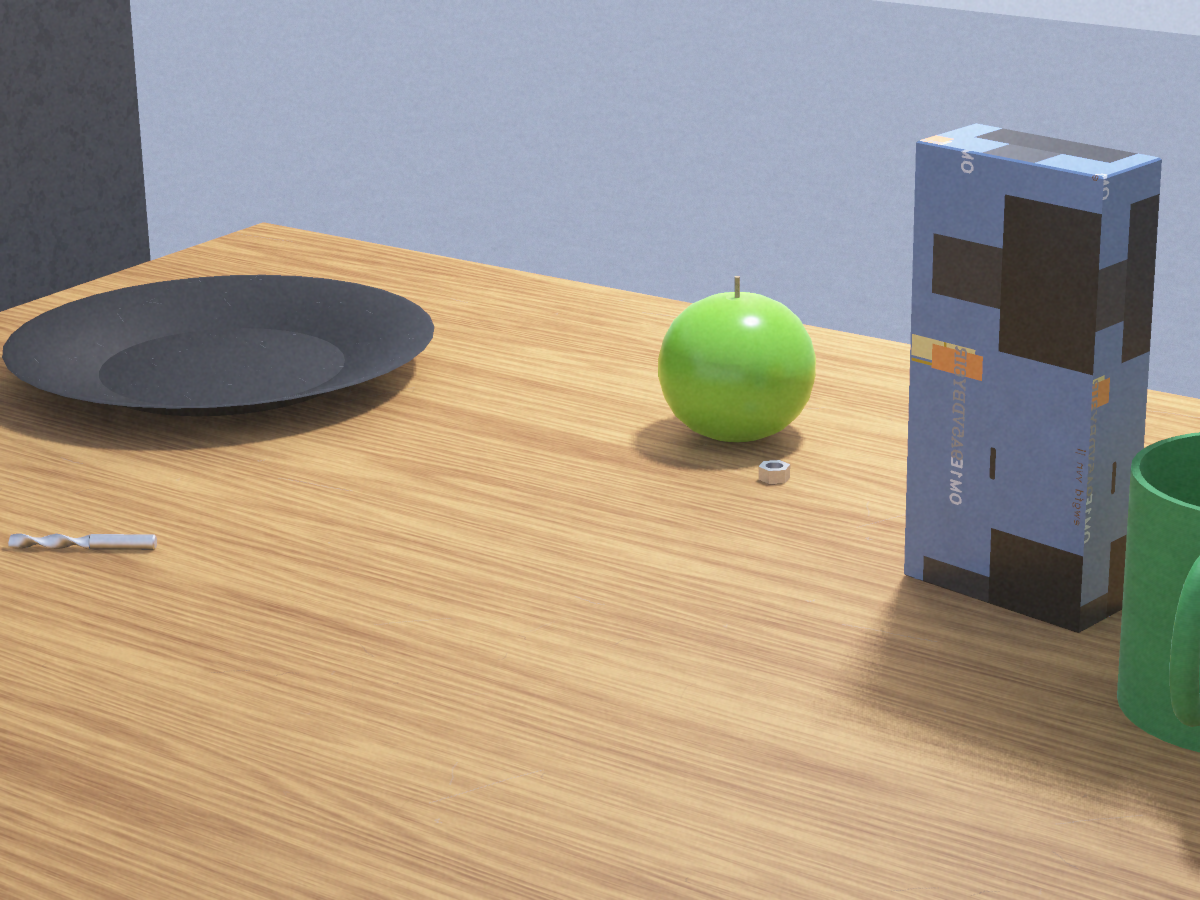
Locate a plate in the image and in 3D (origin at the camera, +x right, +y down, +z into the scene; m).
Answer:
(218, 343), at (-0.203, -0.057, 1.369)

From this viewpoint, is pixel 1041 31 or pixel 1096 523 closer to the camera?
pixel 1096 523

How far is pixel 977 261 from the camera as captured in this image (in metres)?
1.004

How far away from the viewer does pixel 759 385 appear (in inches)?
46.82

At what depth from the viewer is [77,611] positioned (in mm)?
1054

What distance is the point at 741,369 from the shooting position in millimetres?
1187

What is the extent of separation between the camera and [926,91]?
515.2cm

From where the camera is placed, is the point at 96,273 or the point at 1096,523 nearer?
the point at 1096,523

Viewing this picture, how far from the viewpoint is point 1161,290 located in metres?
3.872

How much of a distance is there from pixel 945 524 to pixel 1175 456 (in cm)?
11.9

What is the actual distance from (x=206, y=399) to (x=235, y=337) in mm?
100

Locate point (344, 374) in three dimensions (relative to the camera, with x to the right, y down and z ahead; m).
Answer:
(-0.130, -0.038, 1.310)

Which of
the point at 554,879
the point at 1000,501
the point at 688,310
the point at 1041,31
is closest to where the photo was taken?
the point at 554,879

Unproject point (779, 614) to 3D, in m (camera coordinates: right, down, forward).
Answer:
(0.073, 0.067, 1.040)

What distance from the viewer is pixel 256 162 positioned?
4695 mm

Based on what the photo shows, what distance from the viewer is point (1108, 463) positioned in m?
1.003

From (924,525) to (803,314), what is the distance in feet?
9.003
